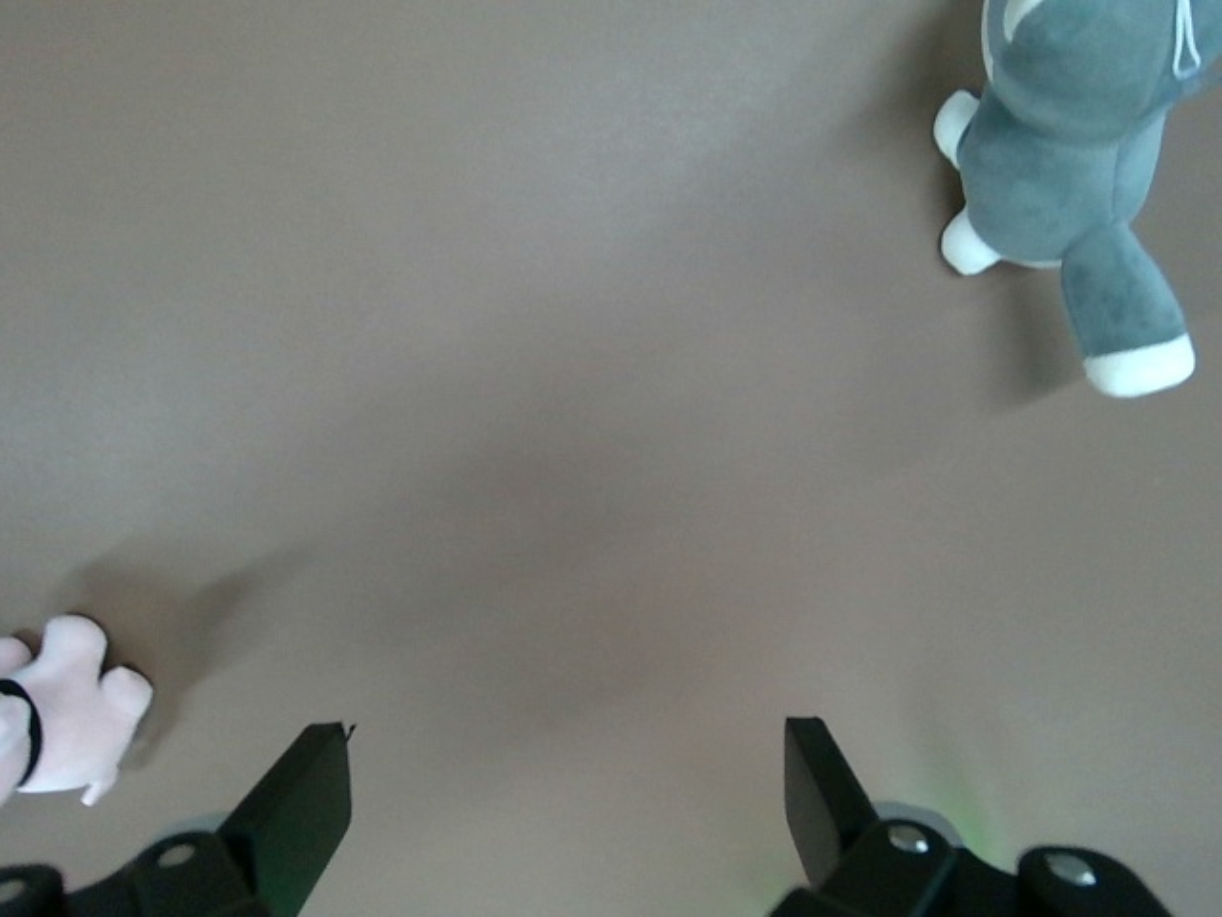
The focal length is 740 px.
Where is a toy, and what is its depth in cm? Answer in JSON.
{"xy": [69, 721], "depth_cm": 50.7}
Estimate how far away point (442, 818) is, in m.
0.620
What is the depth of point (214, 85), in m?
0.451
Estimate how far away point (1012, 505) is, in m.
0.552
